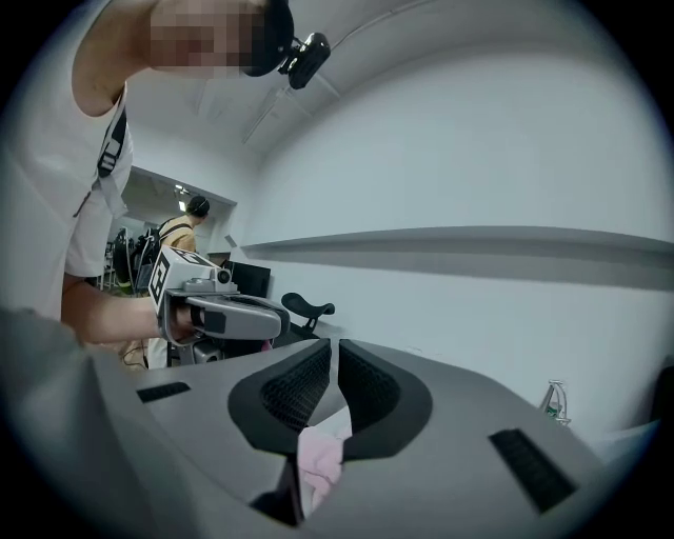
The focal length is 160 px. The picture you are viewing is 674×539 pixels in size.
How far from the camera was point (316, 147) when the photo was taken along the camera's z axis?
1.261m

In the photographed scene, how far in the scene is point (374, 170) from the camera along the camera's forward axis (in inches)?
30.93

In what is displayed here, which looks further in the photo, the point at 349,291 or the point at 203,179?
the point at 203,179

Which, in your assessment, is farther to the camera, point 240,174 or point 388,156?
point 240,174

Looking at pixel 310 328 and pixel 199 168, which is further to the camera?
pixel 199 168

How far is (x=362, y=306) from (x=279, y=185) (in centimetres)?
152.8

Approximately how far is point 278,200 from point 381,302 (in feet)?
4.559

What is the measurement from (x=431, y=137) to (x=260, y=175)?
2519 mm

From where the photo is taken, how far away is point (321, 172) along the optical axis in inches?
43.81

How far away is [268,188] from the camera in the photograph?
182.6 cm

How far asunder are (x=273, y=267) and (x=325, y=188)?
39.92 inches

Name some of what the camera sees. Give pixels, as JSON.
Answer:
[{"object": "pink garment", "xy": [319, 459]}]

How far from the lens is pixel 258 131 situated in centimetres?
183.3

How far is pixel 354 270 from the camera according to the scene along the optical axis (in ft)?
3.115

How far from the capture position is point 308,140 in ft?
4.635

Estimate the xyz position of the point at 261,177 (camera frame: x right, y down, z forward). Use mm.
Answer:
(-1128, -1361, 2175)

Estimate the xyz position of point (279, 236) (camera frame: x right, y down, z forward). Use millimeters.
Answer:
(-475, -247, 1333)

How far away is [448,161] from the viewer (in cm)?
52.4
